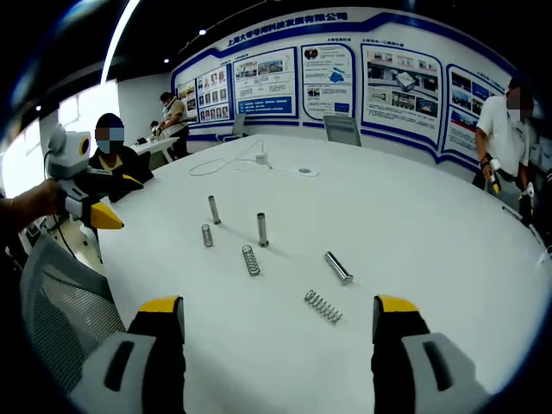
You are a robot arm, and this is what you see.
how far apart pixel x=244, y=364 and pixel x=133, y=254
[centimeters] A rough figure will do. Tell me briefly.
The Euclidean distance from pixel x=244, y=364 to pixel x=133, y=254 measures 29 cm.
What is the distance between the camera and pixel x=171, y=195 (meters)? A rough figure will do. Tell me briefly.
In camera coordinates, pixel x=171, y=195 has a depth of 0.47 m.
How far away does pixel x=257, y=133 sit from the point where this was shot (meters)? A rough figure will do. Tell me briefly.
Pixel x=257, y=133 has a depth from the camera of 2.75 m.
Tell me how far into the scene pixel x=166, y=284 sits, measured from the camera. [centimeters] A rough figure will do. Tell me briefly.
The distance between the lens and pixel x=166, y=284 is 22 cm.
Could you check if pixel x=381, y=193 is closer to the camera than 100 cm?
Yes
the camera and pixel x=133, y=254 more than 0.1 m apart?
Yes
